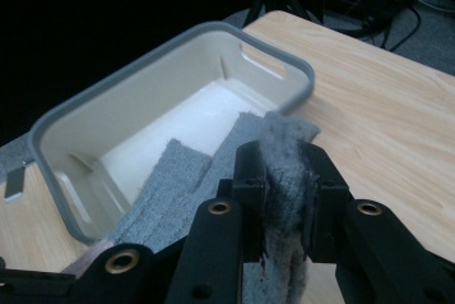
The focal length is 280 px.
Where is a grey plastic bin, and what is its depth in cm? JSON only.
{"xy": [176, 96], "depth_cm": 39.3}
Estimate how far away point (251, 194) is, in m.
0.076
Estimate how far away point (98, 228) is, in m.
0.249
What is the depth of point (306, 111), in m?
0.369
